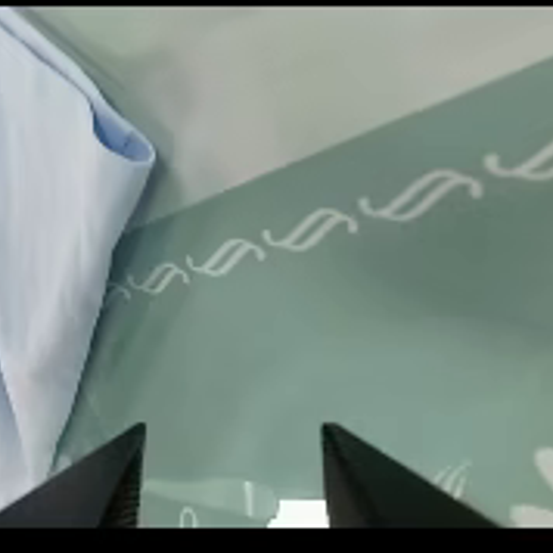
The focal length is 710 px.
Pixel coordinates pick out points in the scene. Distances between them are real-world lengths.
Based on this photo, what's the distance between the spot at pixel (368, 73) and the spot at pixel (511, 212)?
4.8cm.
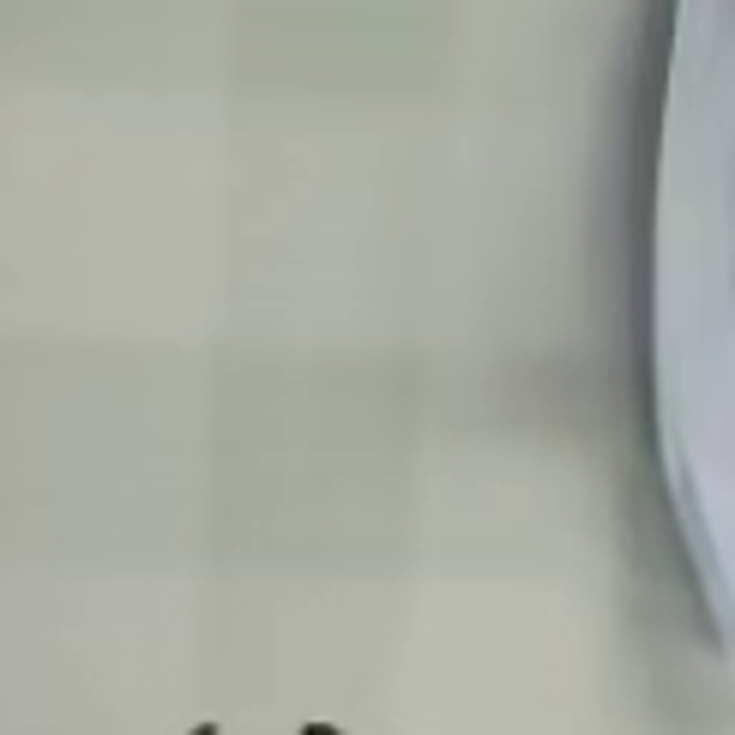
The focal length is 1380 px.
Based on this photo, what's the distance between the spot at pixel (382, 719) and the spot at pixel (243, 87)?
12.9cm.
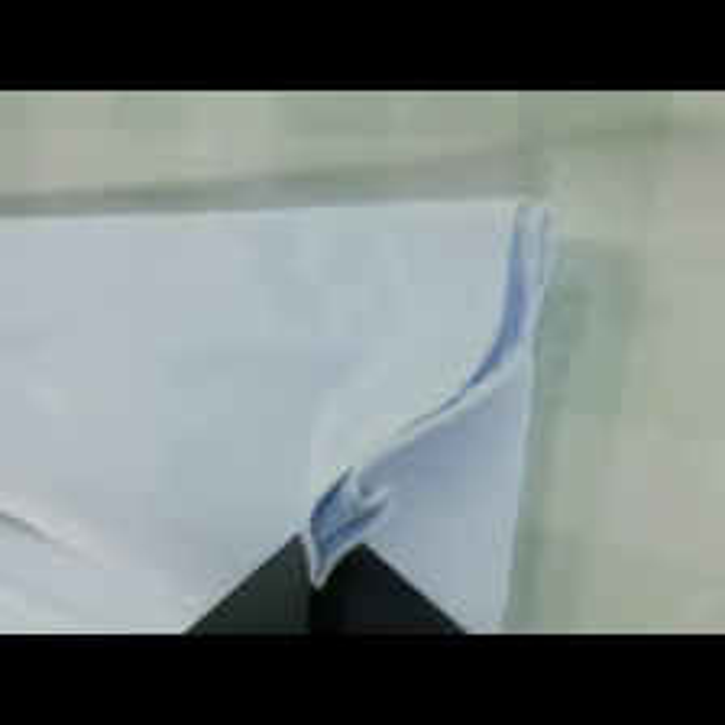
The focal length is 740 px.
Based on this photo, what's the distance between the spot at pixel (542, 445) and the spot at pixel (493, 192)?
7.9cm.
